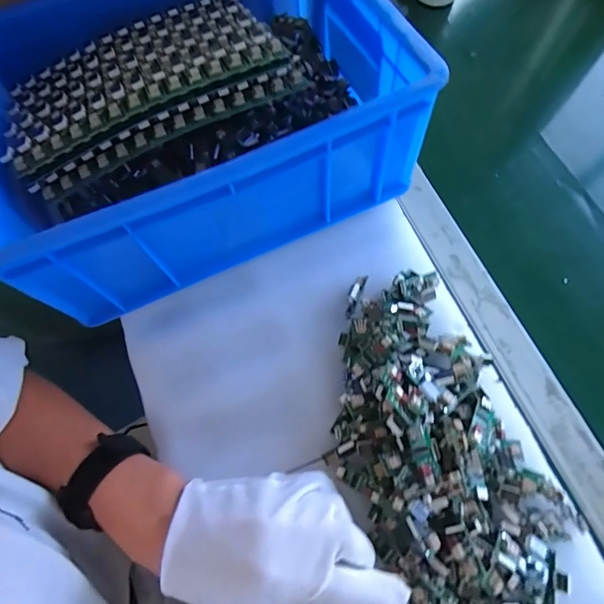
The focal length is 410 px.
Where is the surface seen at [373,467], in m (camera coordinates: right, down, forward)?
(0.050, 0.115, 0.292)

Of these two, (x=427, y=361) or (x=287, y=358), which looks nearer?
(x=427, y=361)

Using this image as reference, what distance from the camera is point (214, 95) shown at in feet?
0.976

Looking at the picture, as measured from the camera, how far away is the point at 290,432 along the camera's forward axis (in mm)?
327

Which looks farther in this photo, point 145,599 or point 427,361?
point 145,599

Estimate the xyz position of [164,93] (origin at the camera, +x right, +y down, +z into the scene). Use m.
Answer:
(-0.101, -0.152, 0.288)

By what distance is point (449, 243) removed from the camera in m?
0.405

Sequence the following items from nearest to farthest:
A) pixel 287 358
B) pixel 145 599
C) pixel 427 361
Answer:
pixel 427 361
pixel 287 358
pixel 145 599

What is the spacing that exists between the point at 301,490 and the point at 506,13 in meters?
1.530

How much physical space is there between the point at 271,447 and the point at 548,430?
230 millimetres

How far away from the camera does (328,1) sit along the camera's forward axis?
358 millimetres

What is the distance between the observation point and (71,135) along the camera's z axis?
0.953 feet

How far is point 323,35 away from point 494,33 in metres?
1.224

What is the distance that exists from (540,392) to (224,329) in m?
0.281

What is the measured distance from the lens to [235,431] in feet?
1.093

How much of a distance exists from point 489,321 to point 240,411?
9.45 inches

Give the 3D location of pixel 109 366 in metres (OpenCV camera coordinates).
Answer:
(-0.433, 0.143, 0.918)

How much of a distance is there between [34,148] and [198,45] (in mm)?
148

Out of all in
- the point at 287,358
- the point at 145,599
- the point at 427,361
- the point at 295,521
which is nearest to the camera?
the point at 295,521

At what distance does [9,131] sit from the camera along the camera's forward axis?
31.6cm

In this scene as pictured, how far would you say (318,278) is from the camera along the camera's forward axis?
1.184 ft

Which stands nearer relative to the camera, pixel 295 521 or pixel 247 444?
pixel 295 521

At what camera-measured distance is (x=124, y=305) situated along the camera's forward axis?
345mm
